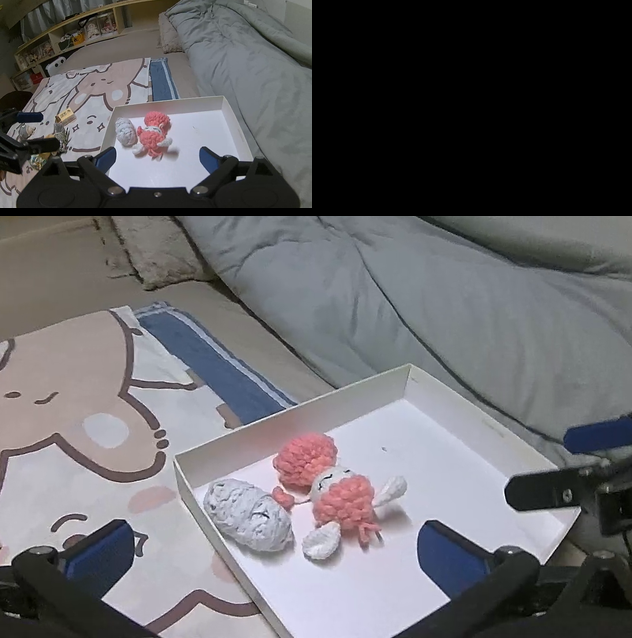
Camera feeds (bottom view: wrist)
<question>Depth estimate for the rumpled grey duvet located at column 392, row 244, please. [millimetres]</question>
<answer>607</answer>
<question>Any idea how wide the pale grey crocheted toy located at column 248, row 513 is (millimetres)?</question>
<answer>50</answer>
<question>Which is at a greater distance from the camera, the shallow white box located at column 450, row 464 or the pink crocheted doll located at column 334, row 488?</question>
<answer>shallow white box</answer>
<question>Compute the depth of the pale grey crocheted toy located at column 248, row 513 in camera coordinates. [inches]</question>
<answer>13.4</answer>
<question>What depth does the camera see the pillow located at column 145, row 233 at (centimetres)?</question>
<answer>78.2</answer>
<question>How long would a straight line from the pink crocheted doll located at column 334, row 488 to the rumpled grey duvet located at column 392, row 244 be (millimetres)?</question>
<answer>437</answer>
